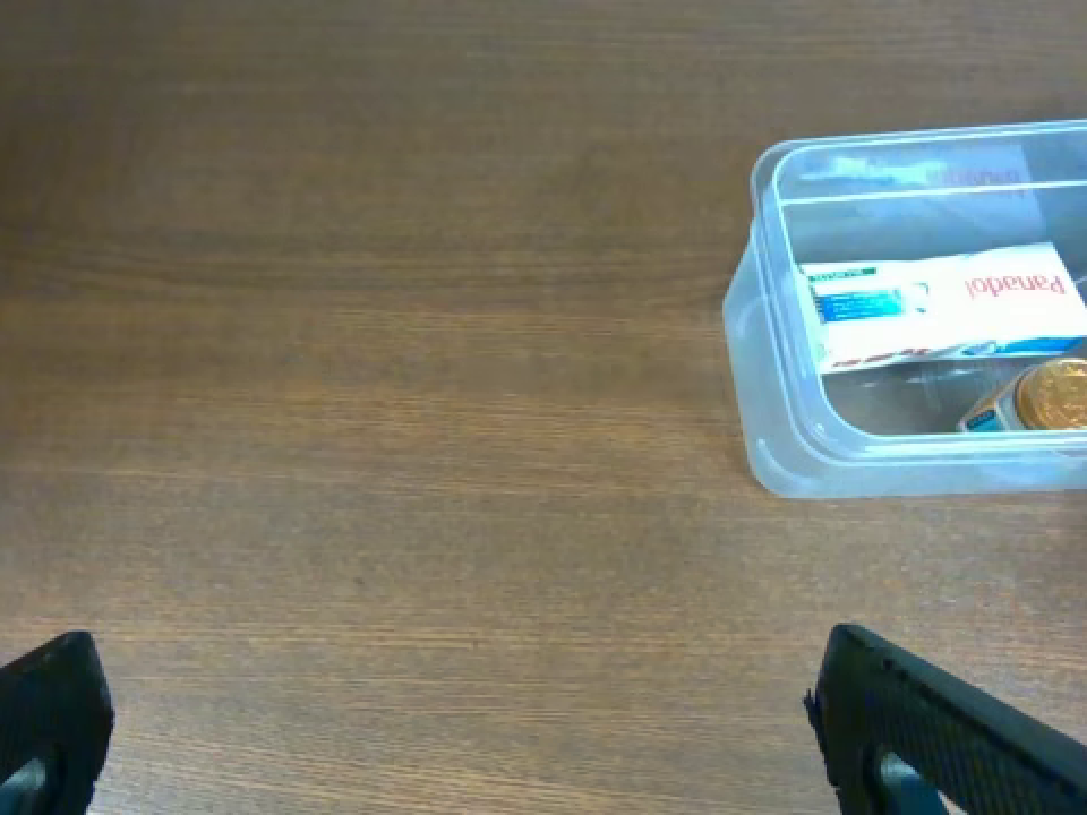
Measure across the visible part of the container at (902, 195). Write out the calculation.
Actual size ≈ 15.6 cm
Edges: (954, 130), (969, 492)
Apparent size = √((969 - 954)² + (492 - 130)²) = 362 px
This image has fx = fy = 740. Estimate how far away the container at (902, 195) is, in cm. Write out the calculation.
Depth = focal length × actual size / apparent size = 740 × 15.6 / 362 = 31.9 cm
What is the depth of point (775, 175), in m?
0.29
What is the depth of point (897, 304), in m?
0.33
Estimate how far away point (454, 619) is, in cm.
32.7
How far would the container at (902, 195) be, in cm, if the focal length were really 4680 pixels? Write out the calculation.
Depth = focal length × actual size / apparent size = 4680 × 15.6 / 362 = 201.7 cm
